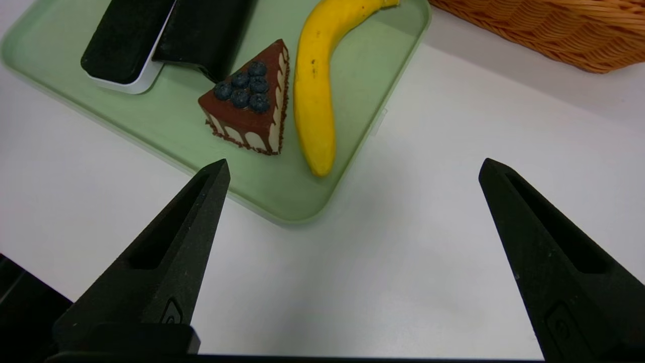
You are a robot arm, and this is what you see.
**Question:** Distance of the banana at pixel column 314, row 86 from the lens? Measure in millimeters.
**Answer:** approximately 274 millimeters

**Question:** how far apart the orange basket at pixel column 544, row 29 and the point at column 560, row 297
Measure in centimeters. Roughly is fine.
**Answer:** approximately 31 centimeters

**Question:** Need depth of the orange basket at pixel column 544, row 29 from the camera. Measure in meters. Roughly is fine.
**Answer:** approximately 0.29 meters

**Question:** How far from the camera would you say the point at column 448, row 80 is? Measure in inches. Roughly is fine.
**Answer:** approximately 12 inches

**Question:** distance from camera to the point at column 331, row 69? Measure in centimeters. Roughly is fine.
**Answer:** approximately 32 centimeters

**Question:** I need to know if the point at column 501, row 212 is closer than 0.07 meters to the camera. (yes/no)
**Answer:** no

